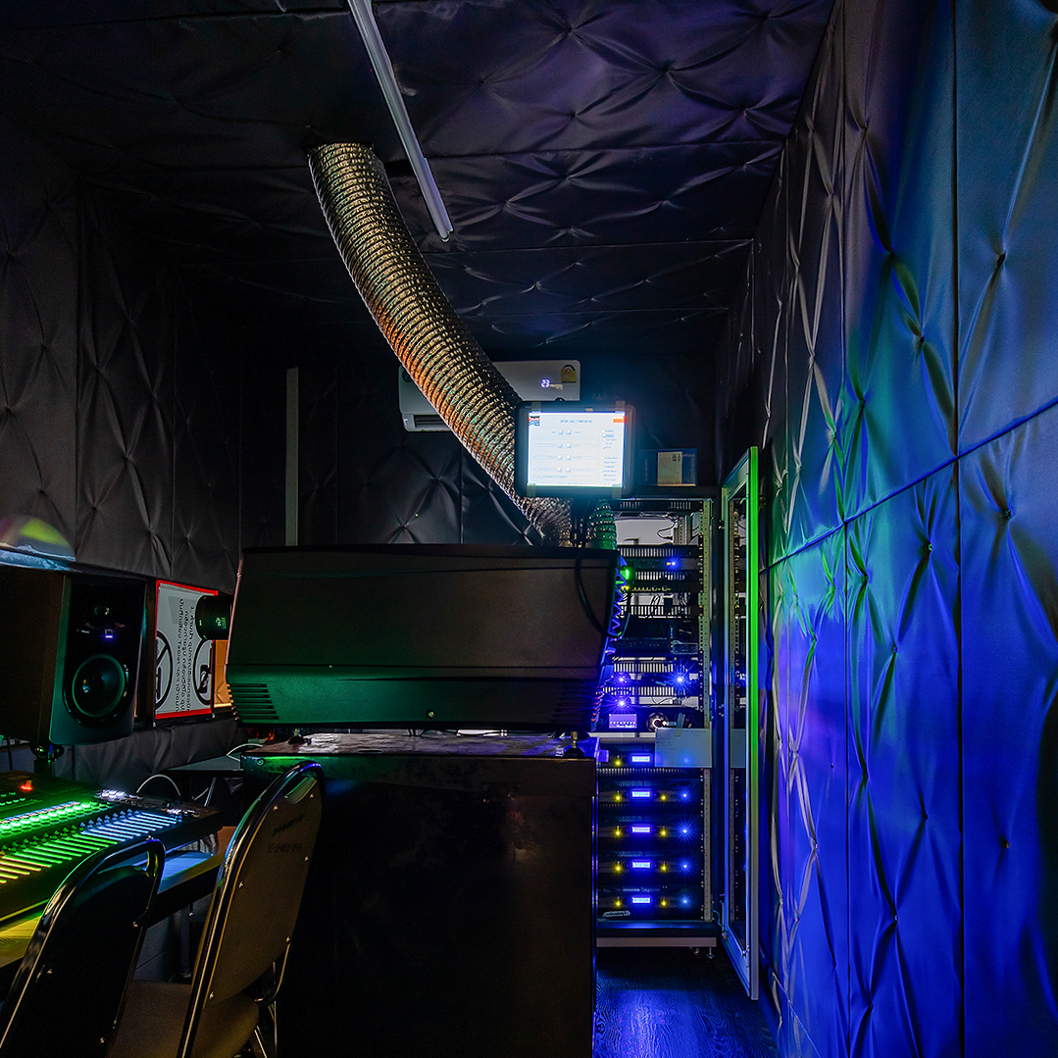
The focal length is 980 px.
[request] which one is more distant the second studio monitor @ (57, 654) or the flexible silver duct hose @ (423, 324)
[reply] The flexible silver duct hose
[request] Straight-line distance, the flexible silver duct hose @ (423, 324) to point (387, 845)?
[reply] About 1.52 meters
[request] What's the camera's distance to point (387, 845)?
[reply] About 2.20 meters
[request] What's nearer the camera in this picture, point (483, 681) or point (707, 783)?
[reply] Point (483, 681)
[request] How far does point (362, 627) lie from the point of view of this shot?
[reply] About 2.07 meters
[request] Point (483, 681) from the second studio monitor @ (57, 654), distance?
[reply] About 0.92 meters
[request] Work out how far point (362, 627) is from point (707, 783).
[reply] About 1.80 meters
